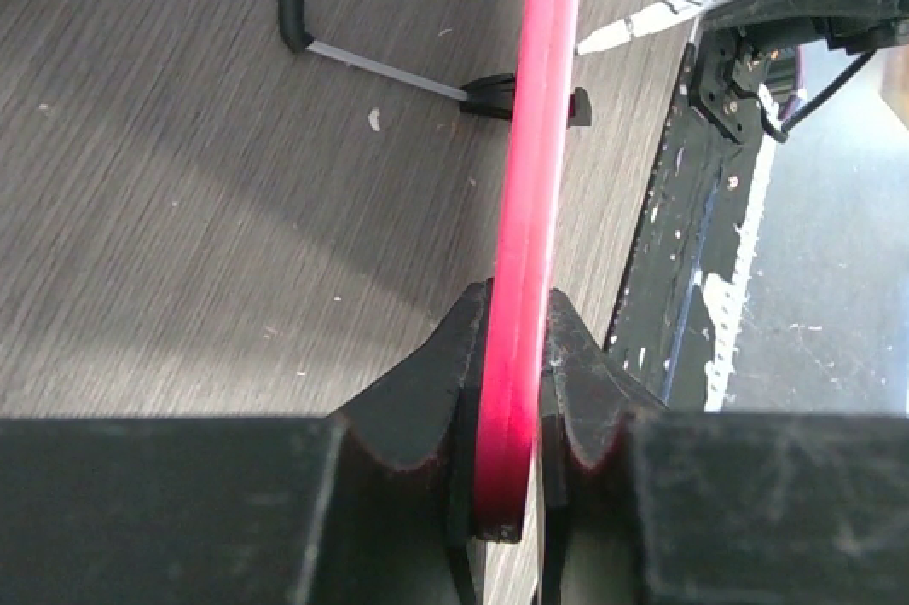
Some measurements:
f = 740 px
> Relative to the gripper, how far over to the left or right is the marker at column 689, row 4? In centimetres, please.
6.5 right
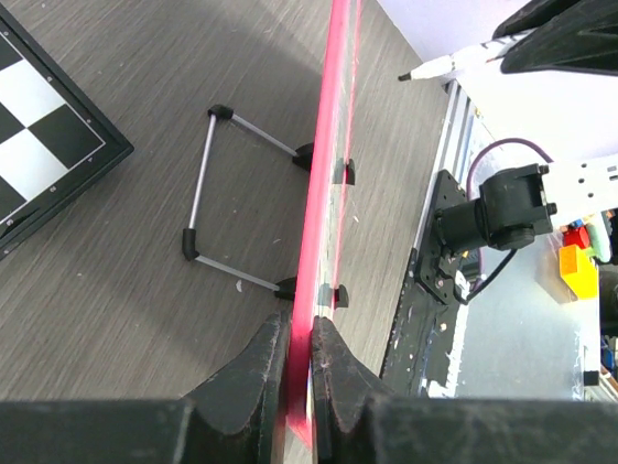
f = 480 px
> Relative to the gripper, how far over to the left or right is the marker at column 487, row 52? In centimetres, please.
9.8 right
